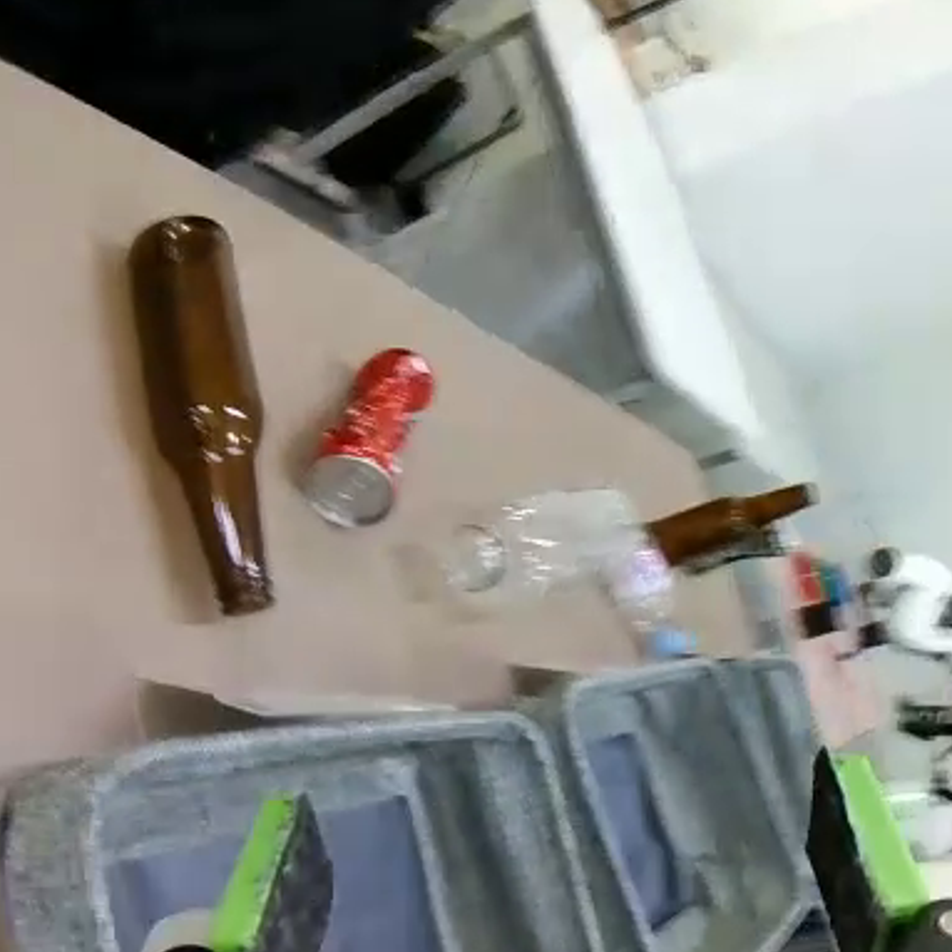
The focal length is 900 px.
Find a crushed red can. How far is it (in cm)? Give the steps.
Position in the image: (371, 436)
Edges: (331, 423), (403, 448)
Size in pixels = √((403 - 331)² + (448 - 423)²) = 76 px
Real size ≈ 4.5 cm
Depth = focal length · real size / size in pixels = 900 · 4.5 / 76 = 53.3 cm
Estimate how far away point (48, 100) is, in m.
0.39
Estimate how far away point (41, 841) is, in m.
0.24
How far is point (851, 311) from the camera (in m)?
3.13
